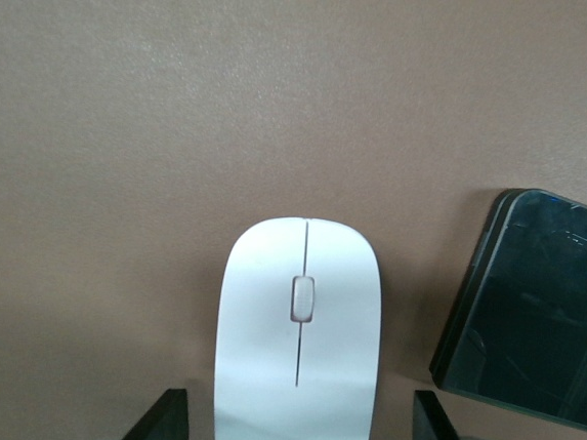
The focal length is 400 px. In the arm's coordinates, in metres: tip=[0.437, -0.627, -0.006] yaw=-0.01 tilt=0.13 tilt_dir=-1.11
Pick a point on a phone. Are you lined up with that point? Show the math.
Phone: at (548, 309)
Going straight down, the gripper lands at: (301, 400)
Offset right in the picture ≈ 0.095 m
Offset up in the picture ≈ 0.040 m
Picture right, in the arm's axes = (cos(yaw), sin(yaw)) = (cos(-0.01), sin(-0.01)) = (1.000, -0.010)
Picture up, in the arm's axes = (-sin(yaw), cos(yaw)) = (0.010, 1.000)
Move = offset right × picture right + offset up × picture up = 0.095 × (1.000, -0.010) + 0.040 × (0.010, 1.000) = (0.095, 0.039) m
New position = tip + move = (0.437, -0.627) + (0.095, 0.039) = (0.532, -0.588) m
Distance to move = √(0.095² + 0.039²) = 0.103 m
Lined up (within 0.02 m)? 0.103 ≥ 0.02, so no
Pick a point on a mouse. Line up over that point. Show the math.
Mouse: at (299, 354)
Going straight down, the gripper lands at: (301, 400)
Offset right in the picture ≈ 0.000 m
Offset up in the picture ≈ 0.026 m
Picture right, in the arm's axes = (cos(yaw), sin(yaw)) = (cos(-0.01), sin(-0.01)) = (1.000, -0.010)
Picture up, in the arm's axes = (-sin(yaw), cos(yaw)) = (0.010, 1.000)
Move = offset right × picture right + offset up × picture up = 0.000 × (1.000, -0.010) + 0.026 × (0.010, 1.000) = (0.000, 0.026) m
New position = tip + move = (0.437, -0.627) + (0.000, 0.026) = (0.437, -0.601) m
Distance to move = √(0.000² + 0.026²) = 0.026 m
Lined up to begin with (within 0.02 m)? 0.026 ≥ 0.02, so no
